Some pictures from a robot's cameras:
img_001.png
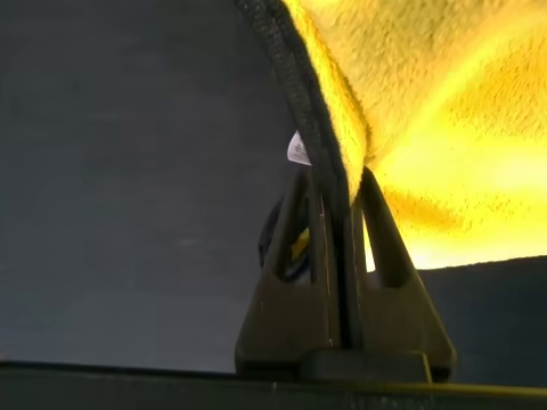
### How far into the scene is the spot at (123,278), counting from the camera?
0.213 m

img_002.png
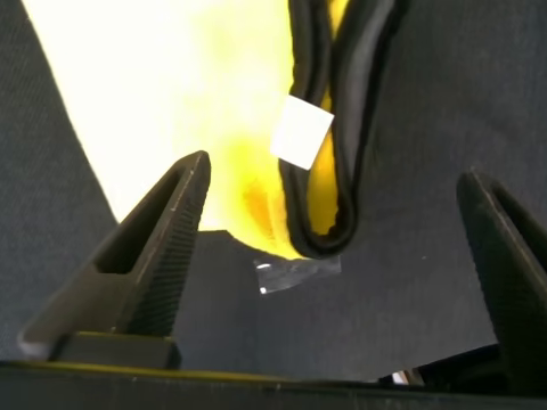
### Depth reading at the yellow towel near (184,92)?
0.186 m

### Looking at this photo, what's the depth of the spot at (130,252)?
0.090 m

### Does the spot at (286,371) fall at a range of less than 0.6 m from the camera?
yes

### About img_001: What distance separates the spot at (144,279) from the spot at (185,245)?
0.038 m

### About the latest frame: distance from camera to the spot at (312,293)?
0.252 m

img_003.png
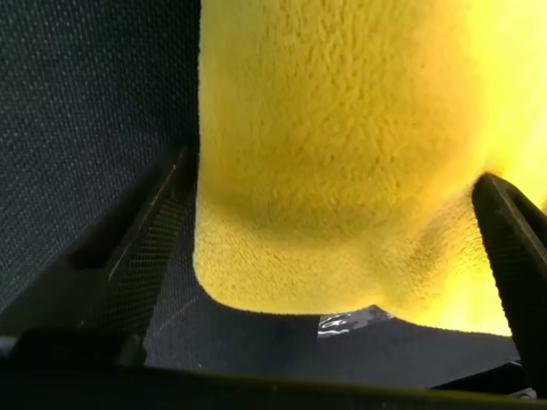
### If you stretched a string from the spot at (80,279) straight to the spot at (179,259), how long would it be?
0.082 m

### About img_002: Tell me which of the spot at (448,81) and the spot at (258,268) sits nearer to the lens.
the spot at (448,81)

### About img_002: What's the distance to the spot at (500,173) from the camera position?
0.231 m

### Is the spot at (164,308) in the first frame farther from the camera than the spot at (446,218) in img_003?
yes

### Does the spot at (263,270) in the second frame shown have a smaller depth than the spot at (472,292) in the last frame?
no

